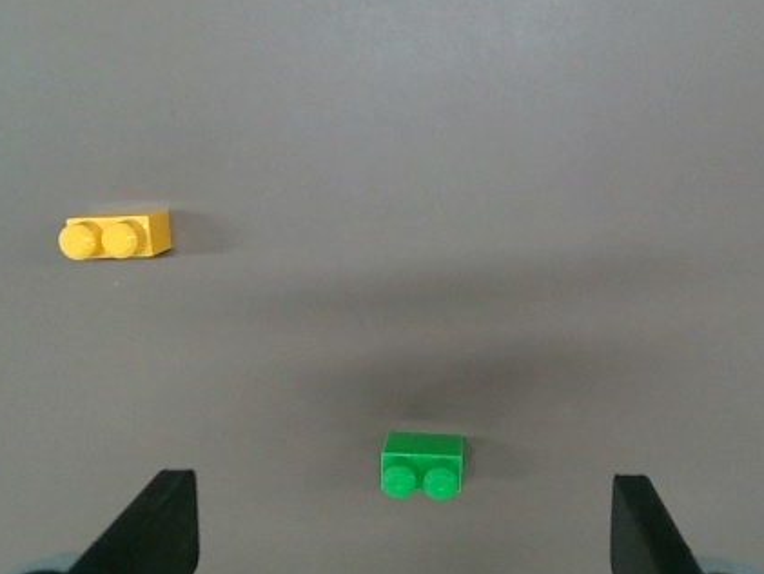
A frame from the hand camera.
Operator: Of the two sideways gaps around the yellow block at (117, 237), is the gap to the left border the larger one?
Robot: No.
Operator: A hand reaching in from which edge of the photo is less likely to knock the yellow block at (117, 237), right or left?
Robot: Right.
